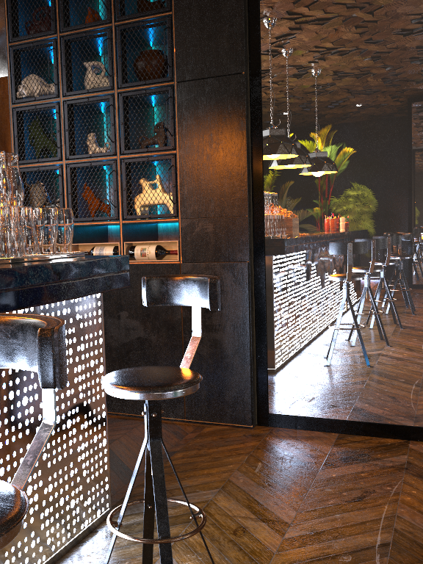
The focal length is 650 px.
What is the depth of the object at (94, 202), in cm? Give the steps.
Opposite edges: (83, 189), (110, 215)
Physical span ≈ 26.9 cm
Span in pixels = √((110 - 83)² + (215 - 189)²) = 37 px
Distance from the camera = focal length × physical span / span in pixels = 650 × 26.9 / 37 = 472.6 cm
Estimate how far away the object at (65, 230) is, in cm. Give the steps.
Opposite edges: (65, 208), (64, 252)
Physical span ≈ 19.3 cm
Span in pixels = √((65 - 64)² + (252 - 208)²) = 44 px
Distance from the camera = focal length × physical span / span in pixels = 650 × 19.3 / 44 = 285.1 cm
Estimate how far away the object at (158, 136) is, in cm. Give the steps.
Opposite edges: (141, 139), (168, 139)
Physical span ≈ 18.4 cm
Span in pixels = 168 - 141 = 27 px
Distance from the camera = focal length × physical span / span in pixels = 650 × 18.4 / 27 = 443.0 cm
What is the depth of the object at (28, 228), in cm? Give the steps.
Opposite edges: (25, 206), (32, 254)
Physical span ≈ 18.9 cm
Span in pixels = √((32 - 25)² + (254 - 206)²) = 49 px
Distance from the camera = focal length × physical span / span in pixels = 650 × 18.9 / 49 = 250.7 cm
